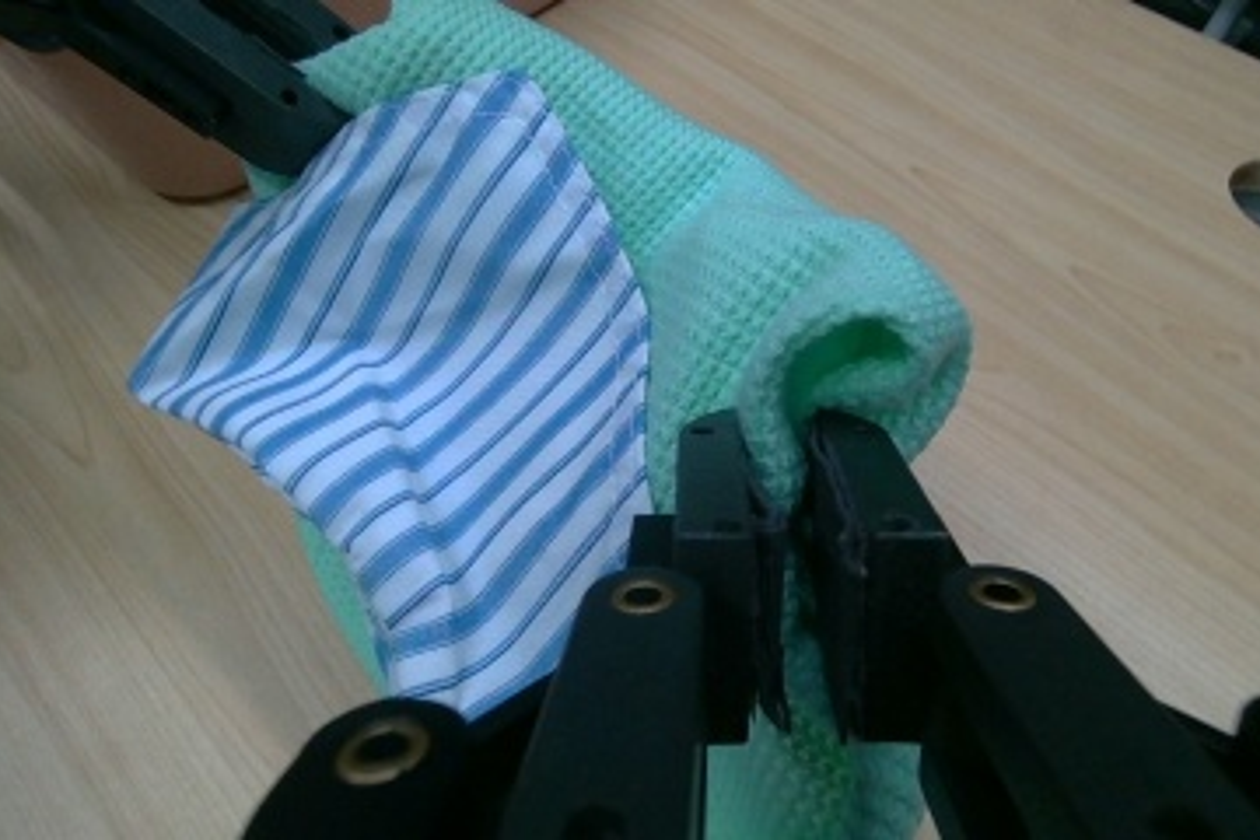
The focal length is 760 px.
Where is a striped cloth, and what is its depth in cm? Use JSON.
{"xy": [397, 344], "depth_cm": 13.5}
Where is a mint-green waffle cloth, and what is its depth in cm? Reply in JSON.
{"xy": [810, 323], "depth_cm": 9.3}
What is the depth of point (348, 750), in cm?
5.6
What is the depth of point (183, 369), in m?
0.12
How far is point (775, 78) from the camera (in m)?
0.34
